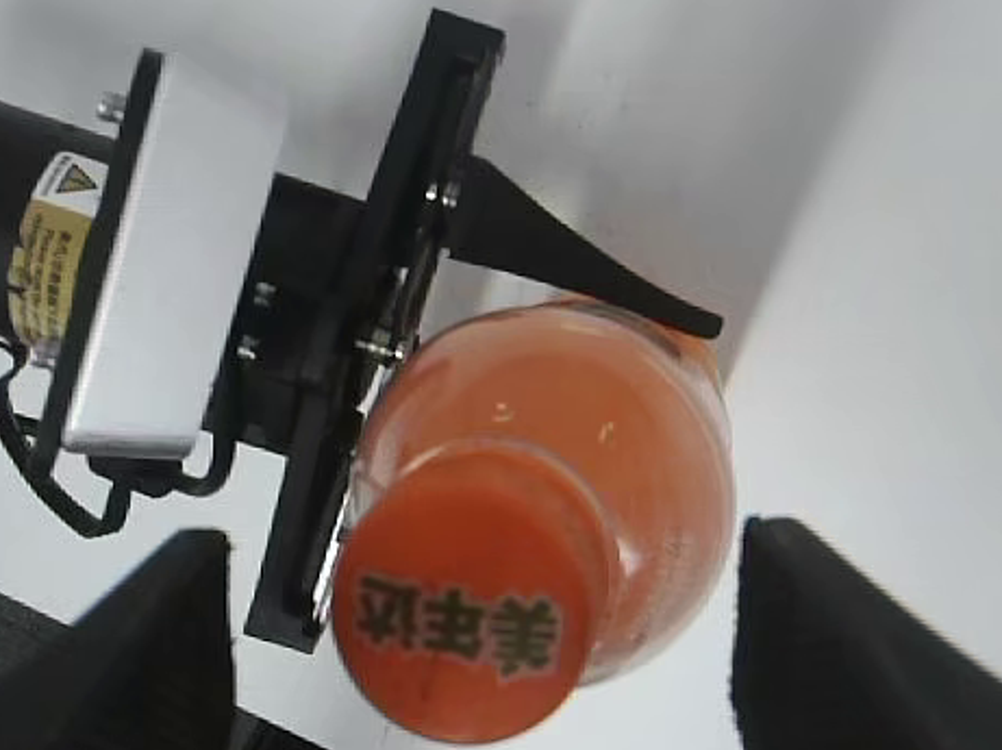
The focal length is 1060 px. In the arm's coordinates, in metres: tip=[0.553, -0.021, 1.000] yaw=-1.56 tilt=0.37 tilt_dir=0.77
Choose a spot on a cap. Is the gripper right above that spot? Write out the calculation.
Cap: pixel (474, 575)
Where the gripper would land: (485, 608)
Offset right in the image ~ 0.002 m
Offset up in the image ~ 0.007 m
Image right, in the arm's axes = (cos(yaw), sin(yaw)) = (cos(-1.56), sin(-1.56)) = (0.011, -1.000)
Image up, in the arm's axes = (-sin(yaw), cos(yaw)) = (1.000, 0.011)
Move = offset right * image right + offset up * image up = 0.002 * (0.011, -1.000) + 0.007 * (1.000, 0.011) = (0.007, -0.002) m
Target = tip + move = (0.553, -0.021) + (0.007, -0.002) = (0.560, -0.023) m
Distance to move = sqrt(0.007**2 + (-0.002)**2) = 0.007 m
Lined up (within 0.02 m)? 0.007 < 0.02, so yes
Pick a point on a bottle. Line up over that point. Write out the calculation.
Bottle: pixel (542, 477)
Where the gripper would land: (485, 608)
Offset right in the image ~ 0.007 m
Offset up in the image ~ 0.015 m
Image right, in the arm's axes = (cos(yaw), sin(yaw)) = (cos(-1.56), sin(-1.56)) = (0.011, -1.000)
Image up, in the arm's axes = (-sin(yaw), cos(yaw)) = (1.000, 0.011)
Move = offset right * image right + offset up * image up = 0.007 * (0.011, -1.000) + 0.015 * (1.000, 0.011) = (0.015, -0.007) m
Target = tip + move = (0.553, -0.021) + (0.015, -0.007) = (0.568, -0.028) m
Distance to move = sqrt(0.015**2 + (-0.007)**2) = 0.017 m
Lined up before moving (within 0.02 m)? 0.017 < 0.02, so yes
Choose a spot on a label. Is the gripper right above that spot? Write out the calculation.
Label: pixel (64, 205)
Where the gripper would land: (485, 608)
Offset right in the image ~ -0.123 m
Offset up in the image ~ 0.045 m
Image right, in the arm's axes = (cos(yaw), sin(yaw)) = (cos(-1.56), sin(-1.56)) = (0.011, -1.000)
Image up, in the arm's axes = (-sin(yaw), cos(yaw)) = (1.000, 0.011)
Move = offset right * image right + offset up * image up = -0.123 * (0.011, -1.000) + 0.045 * (1.000, 0.011) = (0.044, 0.123) m
Target = tip + move = (0.553, -0.021) + (0.044, 0.123) = (0.597, 0.102) m
Distance to move = sqrt(0.044**2 + 0.123**2) = 0.131 m
Lined up (within 0.02 m)? 0.131 >= 0.02, so no
